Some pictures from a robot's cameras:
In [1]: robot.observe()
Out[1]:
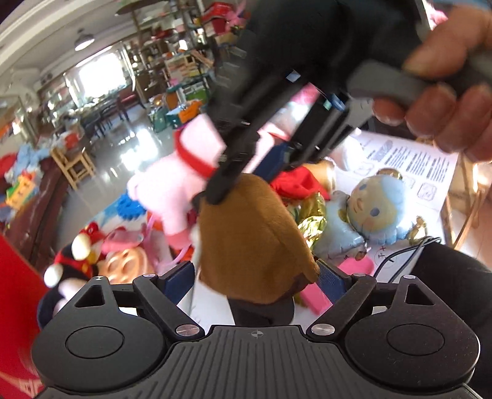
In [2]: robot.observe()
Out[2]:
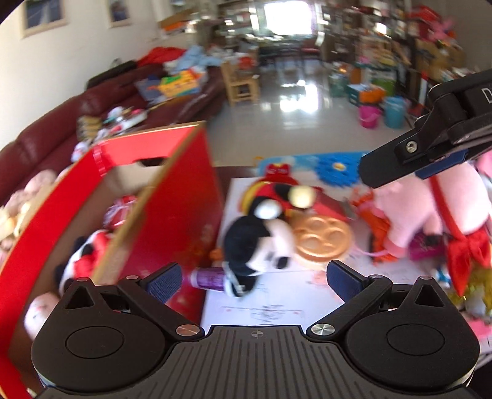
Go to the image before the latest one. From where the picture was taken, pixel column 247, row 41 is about 0.078 m away.
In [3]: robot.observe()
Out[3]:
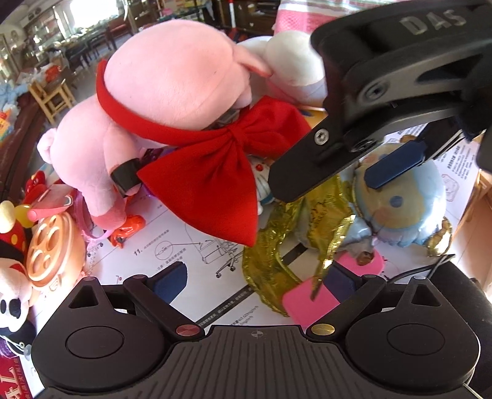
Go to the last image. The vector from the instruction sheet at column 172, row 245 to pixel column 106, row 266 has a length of 0.086 m.
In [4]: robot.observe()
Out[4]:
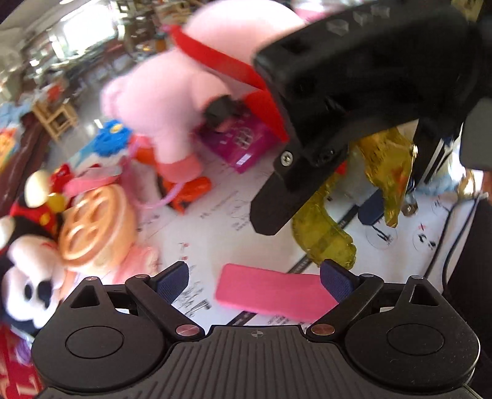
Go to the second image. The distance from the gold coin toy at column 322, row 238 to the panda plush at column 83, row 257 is 0.381 m.
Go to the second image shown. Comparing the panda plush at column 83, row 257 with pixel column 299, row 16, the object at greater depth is pixel column 299, row 16.
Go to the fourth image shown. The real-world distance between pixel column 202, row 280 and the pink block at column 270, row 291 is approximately 0.061 m.
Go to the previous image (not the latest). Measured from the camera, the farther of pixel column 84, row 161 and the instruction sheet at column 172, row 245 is the instruction sheet at column 172, row 245.
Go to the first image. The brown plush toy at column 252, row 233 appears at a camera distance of 0.138 m.
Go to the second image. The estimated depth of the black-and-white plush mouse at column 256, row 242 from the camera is 0.302 m.
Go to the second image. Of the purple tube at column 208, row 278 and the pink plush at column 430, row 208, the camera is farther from the purple tube.
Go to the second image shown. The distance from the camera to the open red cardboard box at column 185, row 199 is 0.332 m.
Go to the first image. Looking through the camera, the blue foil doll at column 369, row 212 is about 0.252 m away.
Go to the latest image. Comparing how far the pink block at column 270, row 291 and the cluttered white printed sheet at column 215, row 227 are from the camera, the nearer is the pink block.
